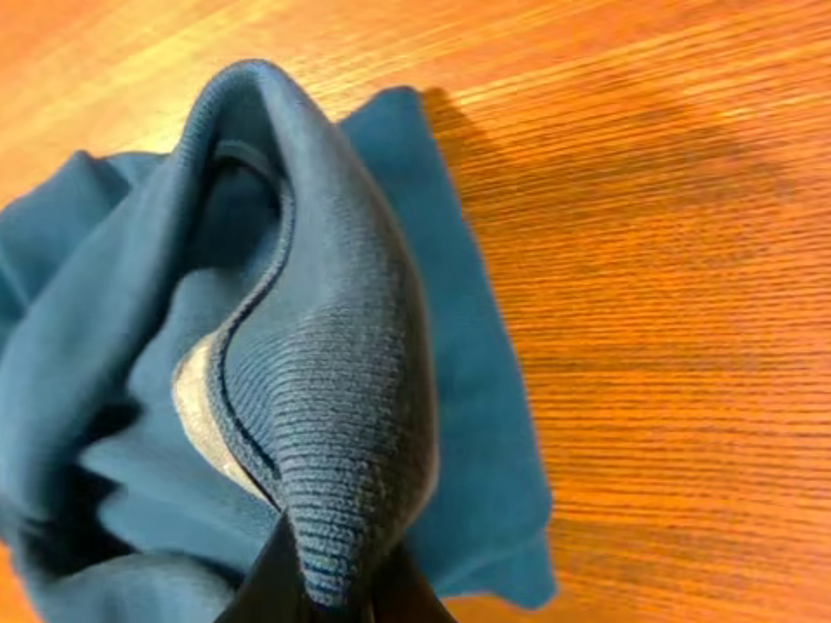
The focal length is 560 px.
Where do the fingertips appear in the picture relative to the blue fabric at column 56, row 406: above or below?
The fingertips appear below the blue fabric at column 56, row 406 in the picture.
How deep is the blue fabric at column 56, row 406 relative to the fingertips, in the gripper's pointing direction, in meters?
0.069 m in the pointing direction.
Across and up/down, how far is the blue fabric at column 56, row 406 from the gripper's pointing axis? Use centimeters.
It's 8.7 cm left and 2.5 cm down.
